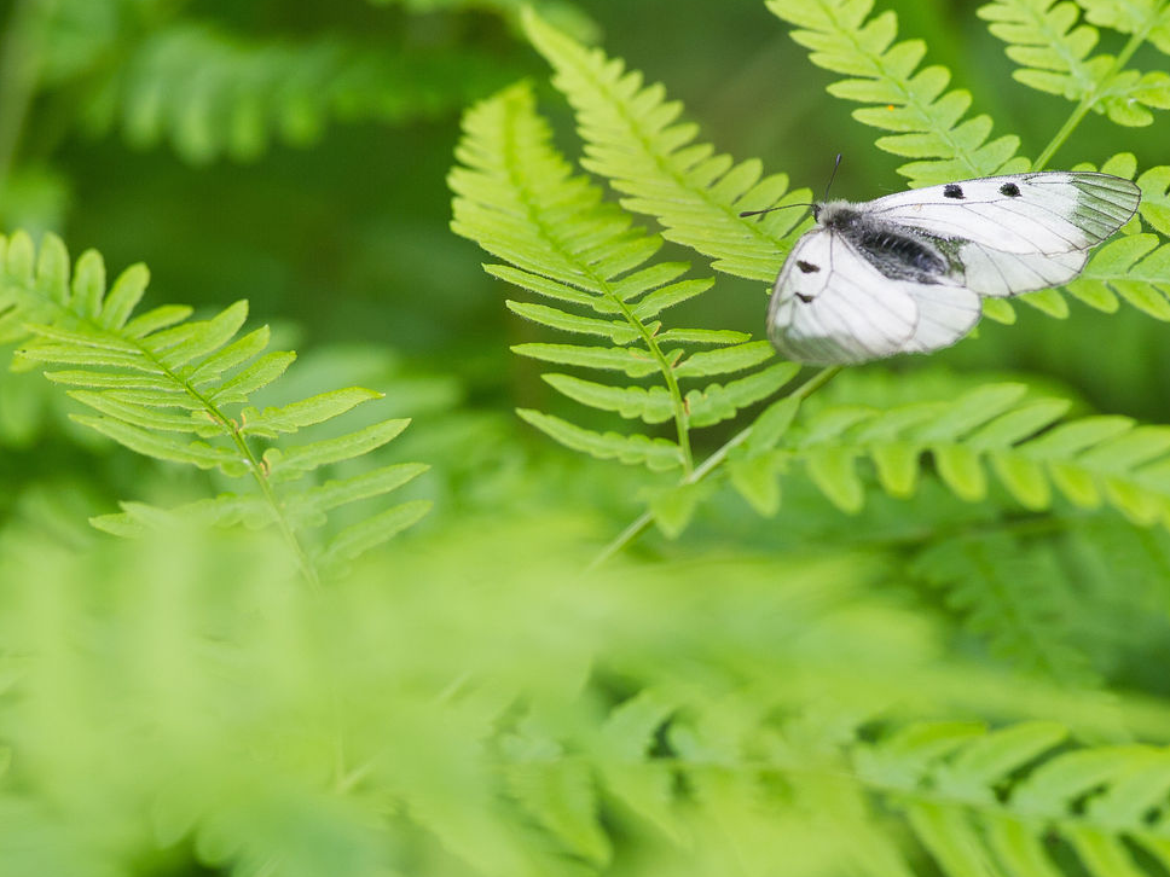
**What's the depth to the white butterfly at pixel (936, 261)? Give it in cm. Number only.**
24

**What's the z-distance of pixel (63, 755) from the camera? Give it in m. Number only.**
0.15

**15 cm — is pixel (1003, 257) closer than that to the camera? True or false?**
False.

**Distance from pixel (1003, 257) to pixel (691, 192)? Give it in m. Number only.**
0.05

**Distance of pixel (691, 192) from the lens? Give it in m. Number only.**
0.23

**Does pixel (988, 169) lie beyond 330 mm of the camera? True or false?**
False.

